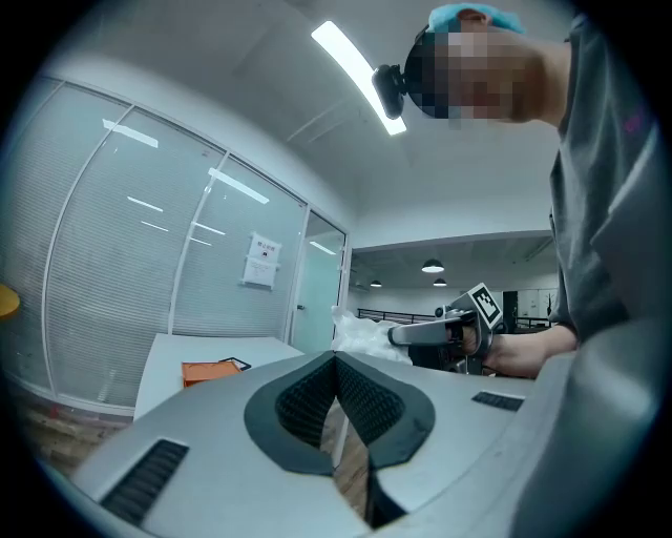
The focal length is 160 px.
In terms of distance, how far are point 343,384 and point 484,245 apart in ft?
20.65

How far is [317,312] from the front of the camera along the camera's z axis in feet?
6.99

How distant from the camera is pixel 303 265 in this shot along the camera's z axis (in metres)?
1.97

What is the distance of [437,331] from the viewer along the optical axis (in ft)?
0.58

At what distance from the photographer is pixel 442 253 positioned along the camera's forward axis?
468.5 cm

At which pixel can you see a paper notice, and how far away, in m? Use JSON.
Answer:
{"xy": [261, 263], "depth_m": 1.455}

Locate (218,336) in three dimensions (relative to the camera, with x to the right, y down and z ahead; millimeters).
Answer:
(-994, 575, 1092)

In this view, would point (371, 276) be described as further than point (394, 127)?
Yes

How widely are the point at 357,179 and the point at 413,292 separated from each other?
4.75 metres

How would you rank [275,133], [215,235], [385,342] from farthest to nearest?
[275,133]
[215,235]
[385,342]

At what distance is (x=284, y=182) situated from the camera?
1648 millimetres

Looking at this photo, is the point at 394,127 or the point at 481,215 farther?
the point at 481,215

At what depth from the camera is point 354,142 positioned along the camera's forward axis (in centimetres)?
211.9

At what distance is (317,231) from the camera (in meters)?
2.19

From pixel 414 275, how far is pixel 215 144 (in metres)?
6.30

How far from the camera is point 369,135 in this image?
1960 mm

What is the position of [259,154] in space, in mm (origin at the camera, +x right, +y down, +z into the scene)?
(-841, -1234, 1407)

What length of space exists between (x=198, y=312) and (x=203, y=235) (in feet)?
2.02
